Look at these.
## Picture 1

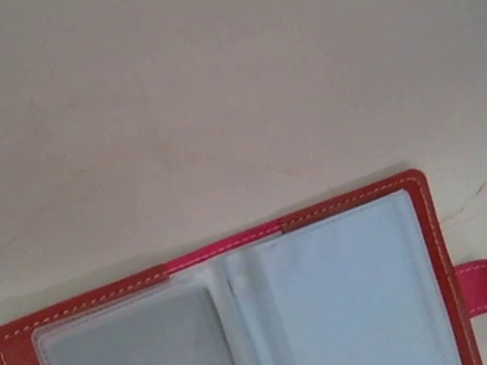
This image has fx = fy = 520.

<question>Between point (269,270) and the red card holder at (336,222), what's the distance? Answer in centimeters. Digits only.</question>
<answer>3</answer>
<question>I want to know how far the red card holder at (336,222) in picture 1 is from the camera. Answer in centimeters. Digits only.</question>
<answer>18</answer>
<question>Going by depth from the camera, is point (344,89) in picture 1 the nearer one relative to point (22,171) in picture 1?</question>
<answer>No.</answer>
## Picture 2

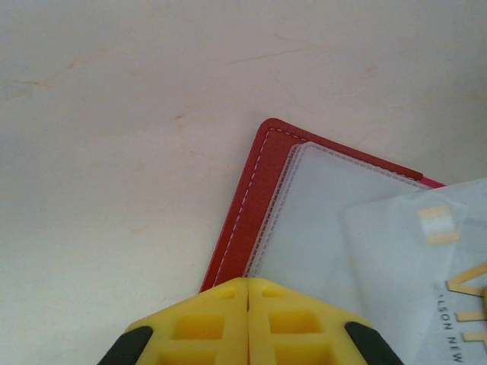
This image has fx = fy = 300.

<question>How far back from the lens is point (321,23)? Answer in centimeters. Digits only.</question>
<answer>11</answer>
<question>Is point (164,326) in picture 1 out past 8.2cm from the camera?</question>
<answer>Yes.</answer>
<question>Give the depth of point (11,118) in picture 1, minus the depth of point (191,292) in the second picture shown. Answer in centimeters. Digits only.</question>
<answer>6</answer>
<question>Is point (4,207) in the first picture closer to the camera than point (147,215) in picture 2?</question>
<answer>No.</answer>
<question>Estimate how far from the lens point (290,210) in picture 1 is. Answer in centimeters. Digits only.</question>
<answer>18</answer>
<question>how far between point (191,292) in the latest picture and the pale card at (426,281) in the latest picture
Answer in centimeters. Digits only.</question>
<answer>7</answer>
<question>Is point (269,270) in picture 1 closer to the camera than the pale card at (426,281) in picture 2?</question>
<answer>No.</answer>
